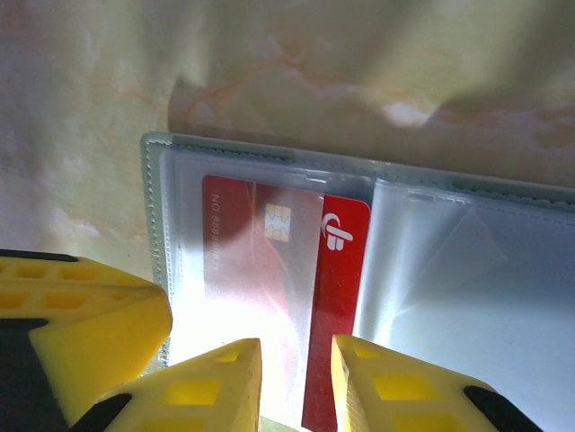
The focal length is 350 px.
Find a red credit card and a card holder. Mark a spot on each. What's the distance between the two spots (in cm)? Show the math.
Red credit card: at (346, 216), depth ≈ 9.5 cm
Card holder: at (465, 288), depth ≈ 8.5 cm
Difference across the image ≈ 3.3 cm
Depth difference = 9.5 - 8.5 = 1.0 cm
Straight-line distance = √(difference across the image² + depth difference²) = √(3.3² + 1.0²) = 3.4 cm
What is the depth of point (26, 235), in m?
0.20
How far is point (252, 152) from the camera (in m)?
0.11
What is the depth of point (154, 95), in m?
0.12
